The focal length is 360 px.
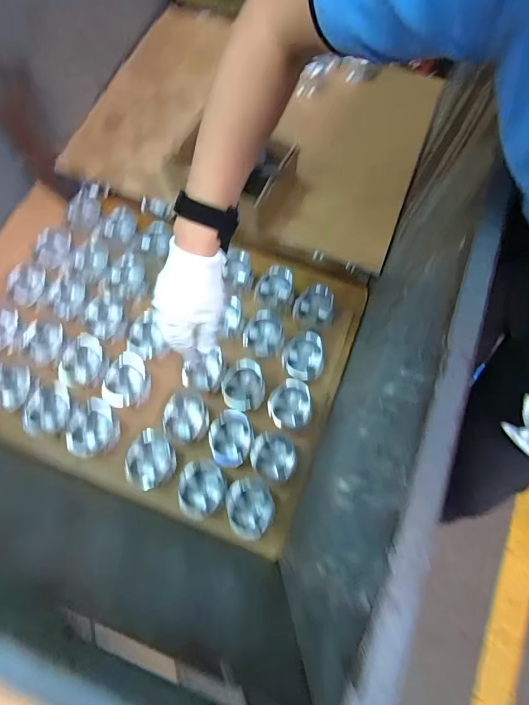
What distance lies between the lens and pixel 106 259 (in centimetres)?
69.8

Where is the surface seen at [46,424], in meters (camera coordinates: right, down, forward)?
(-0.353, 0.117, 0.585)

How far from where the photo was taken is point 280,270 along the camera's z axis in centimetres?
67.2

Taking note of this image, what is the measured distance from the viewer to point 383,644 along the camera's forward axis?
20.1cm

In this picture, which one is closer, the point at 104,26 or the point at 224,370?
the point at 224,370

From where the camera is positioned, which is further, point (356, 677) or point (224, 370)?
point (224, 370)

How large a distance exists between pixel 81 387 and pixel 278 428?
344 millimetres

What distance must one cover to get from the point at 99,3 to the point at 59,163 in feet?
1.142

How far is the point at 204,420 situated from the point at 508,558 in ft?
2.727

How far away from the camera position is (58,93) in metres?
0.735

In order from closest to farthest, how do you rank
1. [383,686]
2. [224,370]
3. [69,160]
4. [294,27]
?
[383,686] < [294,27] < [224,370] < [69,160]

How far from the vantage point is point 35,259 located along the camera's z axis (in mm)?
685

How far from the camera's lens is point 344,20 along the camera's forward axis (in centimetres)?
23.8

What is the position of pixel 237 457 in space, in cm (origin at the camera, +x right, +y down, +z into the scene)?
(-4.3, 16.6, 57.5)

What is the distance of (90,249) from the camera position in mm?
680

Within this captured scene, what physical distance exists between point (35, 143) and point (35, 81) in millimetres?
115

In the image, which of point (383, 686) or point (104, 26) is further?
point (104, 26)

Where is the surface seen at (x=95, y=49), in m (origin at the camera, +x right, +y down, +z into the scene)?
(-0.358, -0.643, 0.769)

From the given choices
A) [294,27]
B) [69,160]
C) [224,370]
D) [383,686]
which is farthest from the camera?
[69,160]

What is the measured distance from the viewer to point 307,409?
600 mm

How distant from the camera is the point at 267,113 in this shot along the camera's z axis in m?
0.319

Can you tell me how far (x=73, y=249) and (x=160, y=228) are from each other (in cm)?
16.4

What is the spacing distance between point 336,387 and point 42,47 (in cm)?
84.1
